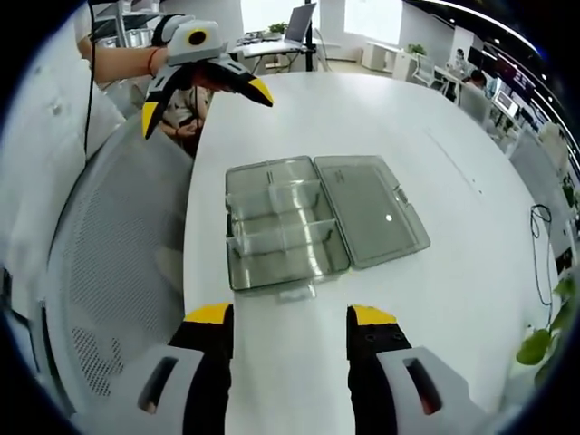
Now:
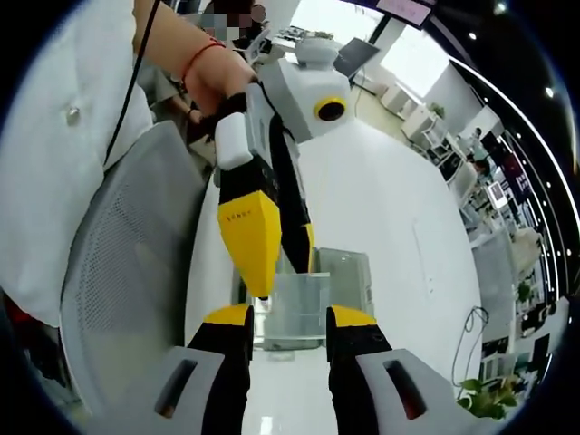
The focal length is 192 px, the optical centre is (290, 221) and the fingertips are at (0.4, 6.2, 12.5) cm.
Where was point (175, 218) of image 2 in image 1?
[166, 196]
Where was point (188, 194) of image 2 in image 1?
[180, 174]
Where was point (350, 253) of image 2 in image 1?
[358, 157]
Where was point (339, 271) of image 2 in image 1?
[351, 179]
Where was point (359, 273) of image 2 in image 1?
[377, 175]
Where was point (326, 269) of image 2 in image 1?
[333, 178]
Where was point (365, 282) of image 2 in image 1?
[390, 183]
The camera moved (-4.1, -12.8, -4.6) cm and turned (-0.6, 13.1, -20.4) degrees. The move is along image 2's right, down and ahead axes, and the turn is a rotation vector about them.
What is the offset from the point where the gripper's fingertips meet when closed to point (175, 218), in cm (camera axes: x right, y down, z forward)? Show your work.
In image 1: (166, 196)
Lens distortion: too large to triangulate
Estimated depth ≈ 26.6 cm
Right of the camera ≈ -18.3 cm
Down from the camera ≈ -0.5 cm
Offset = (right, down, depth) - fingertips = (-18.3, -0.5, 26.6) - (0.4, 6.2, 12.5) = (-18.7, -6.7, 14.1) cm
If I closed now, would that point be between the fingertips? no
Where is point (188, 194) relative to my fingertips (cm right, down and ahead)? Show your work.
In image 1: (180, 174)
Lens distortion: too large to triangulate
Estimated depth ≈ 29.2 cm
Right of the camera ≈ -17.3 cm
Down from the camera ≈ -4.7 cm
Offset = (right, down, depth) - fingertips = (-17.3, -4.7, 29.2) - (0.4, 6.2, 12.5) = (-17.7, -10.9, 16.7) cm
If I closed now, would that point be between the fingertips? no
